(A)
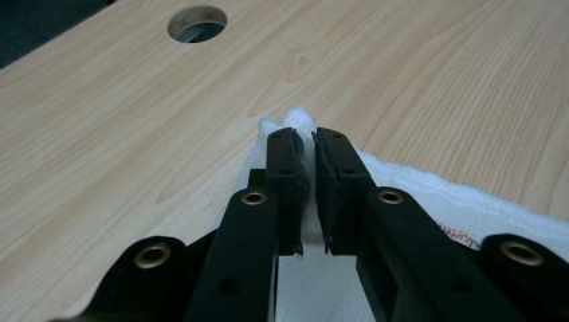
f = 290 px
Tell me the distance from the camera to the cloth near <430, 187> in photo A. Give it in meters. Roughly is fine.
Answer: ~0.16m
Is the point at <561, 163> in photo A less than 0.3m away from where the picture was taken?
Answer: yes
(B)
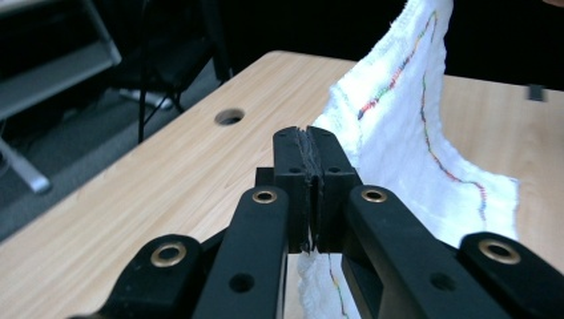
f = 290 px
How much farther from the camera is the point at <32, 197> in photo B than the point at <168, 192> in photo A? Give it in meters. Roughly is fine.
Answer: 1.19m
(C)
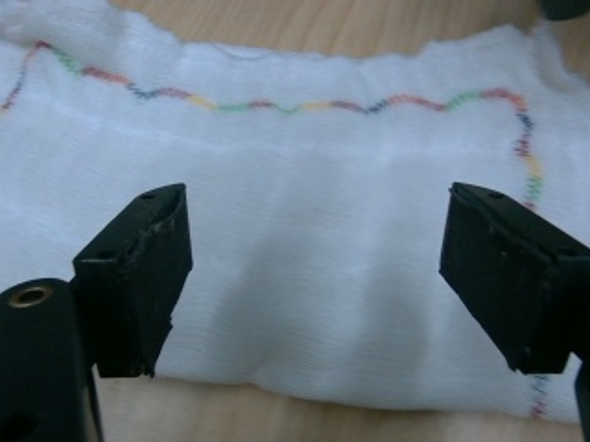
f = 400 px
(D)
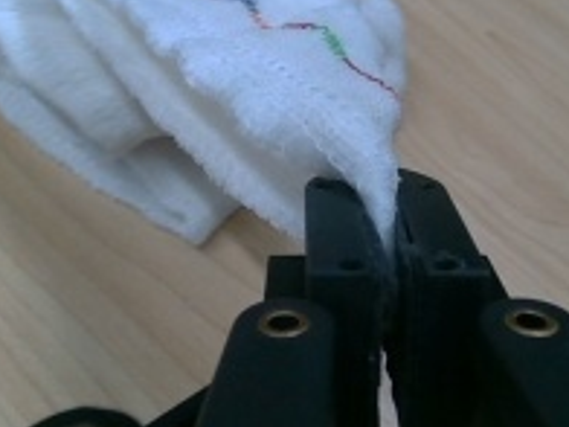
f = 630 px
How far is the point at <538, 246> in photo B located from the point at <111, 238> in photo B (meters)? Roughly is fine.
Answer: ~0.42m
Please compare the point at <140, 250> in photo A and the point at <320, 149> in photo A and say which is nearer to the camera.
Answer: the point at <140, 250> in photo A
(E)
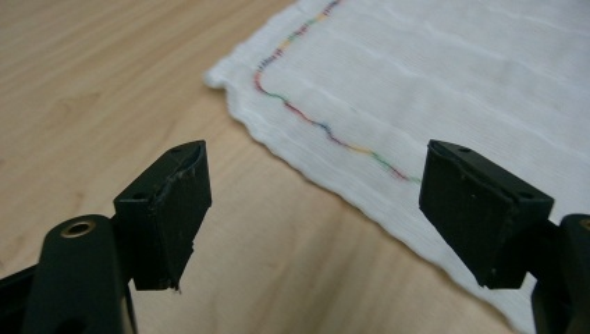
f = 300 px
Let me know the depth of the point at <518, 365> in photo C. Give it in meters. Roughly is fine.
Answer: ~0.08m
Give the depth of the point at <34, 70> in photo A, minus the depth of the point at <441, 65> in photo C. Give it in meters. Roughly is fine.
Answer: 0.04m
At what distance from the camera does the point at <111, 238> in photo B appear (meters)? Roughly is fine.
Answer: ~0.32m
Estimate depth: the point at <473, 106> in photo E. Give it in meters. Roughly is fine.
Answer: ~0.18m
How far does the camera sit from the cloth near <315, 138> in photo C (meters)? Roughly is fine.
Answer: ~0.17m
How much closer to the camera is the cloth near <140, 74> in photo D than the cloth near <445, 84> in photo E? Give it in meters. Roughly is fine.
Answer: 0.03m
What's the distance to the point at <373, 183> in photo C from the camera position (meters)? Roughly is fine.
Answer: ~0.16m
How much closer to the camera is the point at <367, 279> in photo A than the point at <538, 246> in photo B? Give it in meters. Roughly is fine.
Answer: 0.18m
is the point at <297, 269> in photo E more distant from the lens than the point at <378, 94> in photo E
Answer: no
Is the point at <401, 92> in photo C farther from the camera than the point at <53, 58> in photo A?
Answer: no
